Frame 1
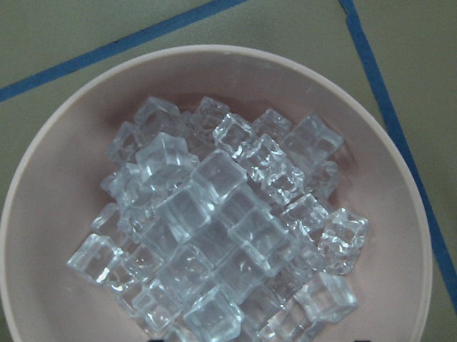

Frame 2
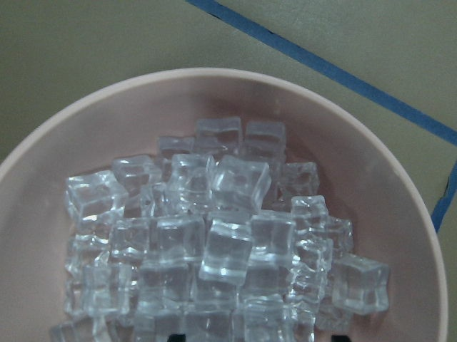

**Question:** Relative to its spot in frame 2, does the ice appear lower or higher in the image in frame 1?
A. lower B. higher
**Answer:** A

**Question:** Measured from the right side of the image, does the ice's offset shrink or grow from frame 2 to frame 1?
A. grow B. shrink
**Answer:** B

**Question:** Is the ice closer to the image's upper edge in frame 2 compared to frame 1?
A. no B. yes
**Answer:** B

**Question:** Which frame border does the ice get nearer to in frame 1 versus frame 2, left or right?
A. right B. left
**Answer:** A

